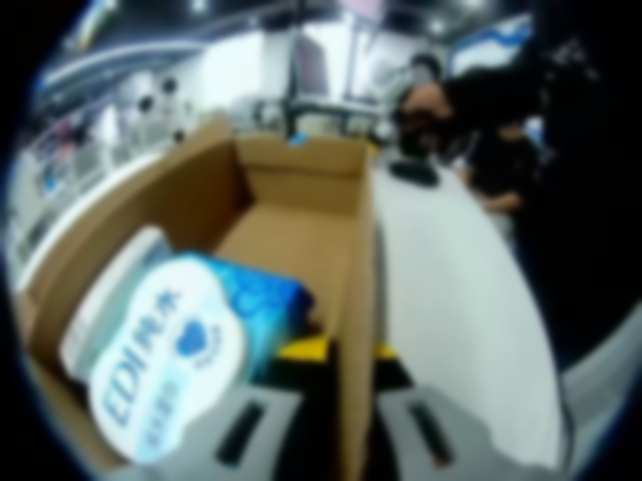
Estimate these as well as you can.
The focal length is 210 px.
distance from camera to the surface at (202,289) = 8.1 centimeters
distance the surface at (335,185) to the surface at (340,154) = 3.6 centimeters
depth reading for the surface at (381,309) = 15.4 centimeters
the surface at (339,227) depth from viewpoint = 22.7 centimeters
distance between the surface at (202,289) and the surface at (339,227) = 16.4 centimeters
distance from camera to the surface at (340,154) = 19.8 centimeters
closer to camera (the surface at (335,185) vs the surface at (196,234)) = the surface at (196,234)
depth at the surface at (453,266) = 19.3 centimeters
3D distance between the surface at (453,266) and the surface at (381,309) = 10.0 centimeters
